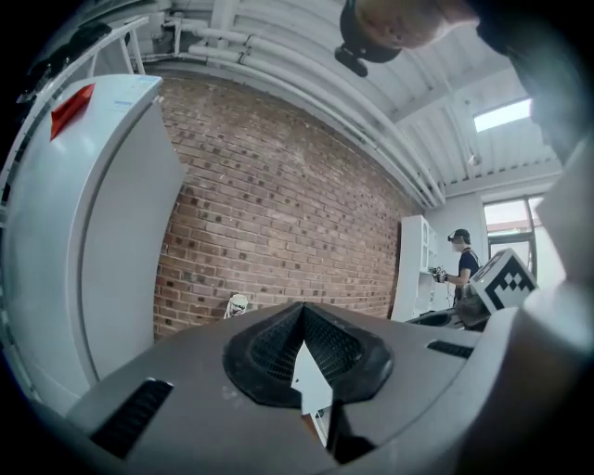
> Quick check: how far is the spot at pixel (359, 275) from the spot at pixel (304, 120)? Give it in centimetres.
148.8
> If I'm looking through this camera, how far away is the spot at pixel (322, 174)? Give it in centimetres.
106.9
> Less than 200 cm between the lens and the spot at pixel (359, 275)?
yes
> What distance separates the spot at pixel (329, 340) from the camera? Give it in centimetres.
7.5
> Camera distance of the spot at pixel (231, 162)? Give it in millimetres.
761
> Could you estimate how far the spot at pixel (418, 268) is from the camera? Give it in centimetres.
123.8
